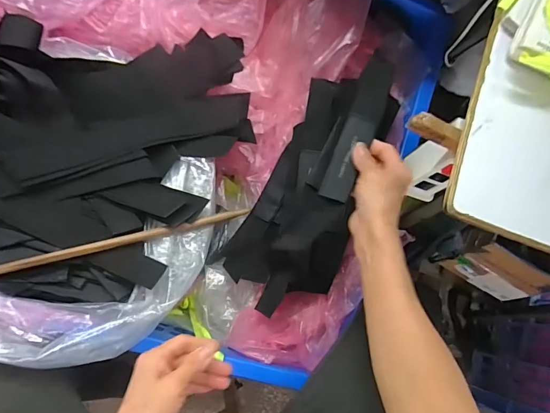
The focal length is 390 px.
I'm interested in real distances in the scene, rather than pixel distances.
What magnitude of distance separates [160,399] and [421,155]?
36.6cm

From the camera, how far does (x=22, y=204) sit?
1.640 feet

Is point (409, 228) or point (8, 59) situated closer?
point (8, 59)

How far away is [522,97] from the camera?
327 millimetres

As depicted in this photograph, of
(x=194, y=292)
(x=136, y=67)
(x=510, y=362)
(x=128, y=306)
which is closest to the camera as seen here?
(x=128, y=306)

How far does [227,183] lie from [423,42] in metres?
0.382

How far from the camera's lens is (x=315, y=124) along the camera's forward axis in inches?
22.73

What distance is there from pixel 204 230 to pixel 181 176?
83mm

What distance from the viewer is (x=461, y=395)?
304mm

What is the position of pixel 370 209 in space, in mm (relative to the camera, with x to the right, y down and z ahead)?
(101, 6, 419)

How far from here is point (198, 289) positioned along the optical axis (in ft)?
2.064

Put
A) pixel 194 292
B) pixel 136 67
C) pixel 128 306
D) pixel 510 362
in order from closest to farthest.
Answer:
pixel 128 306
pixel 136 67
pixel 194 292
pixel 510 362

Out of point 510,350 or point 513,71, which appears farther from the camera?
point 510,350

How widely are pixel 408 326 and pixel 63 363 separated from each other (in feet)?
1.217

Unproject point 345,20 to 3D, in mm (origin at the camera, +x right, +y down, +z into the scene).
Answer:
(102, -263, 613)

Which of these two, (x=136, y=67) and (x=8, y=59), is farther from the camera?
(x=136, y=67)

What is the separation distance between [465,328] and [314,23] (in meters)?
0.822

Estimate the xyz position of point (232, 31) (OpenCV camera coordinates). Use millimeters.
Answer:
(-62, -243, 597)

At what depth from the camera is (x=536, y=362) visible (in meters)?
0.846

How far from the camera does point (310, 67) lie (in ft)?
2.002

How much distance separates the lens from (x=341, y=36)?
59.9 centimetres

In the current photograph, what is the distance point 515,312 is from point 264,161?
2.364 ft

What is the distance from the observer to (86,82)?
0.544 metres
